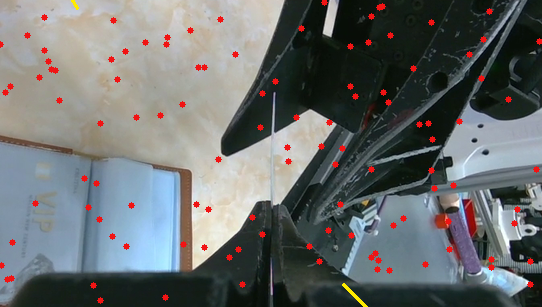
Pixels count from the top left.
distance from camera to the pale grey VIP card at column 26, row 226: 8 inches
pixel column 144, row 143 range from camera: 12 inches
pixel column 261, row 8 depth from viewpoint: 19 inches
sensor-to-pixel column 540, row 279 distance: 169 inches
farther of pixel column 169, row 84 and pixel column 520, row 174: Pixel column 520, row 174
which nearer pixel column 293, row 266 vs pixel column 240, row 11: Pixel column 293, row 266
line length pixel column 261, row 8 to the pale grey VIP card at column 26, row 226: 15 inches
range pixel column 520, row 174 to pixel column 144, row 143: 17 inches
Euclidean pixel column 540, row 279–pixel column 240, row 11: 216 inches
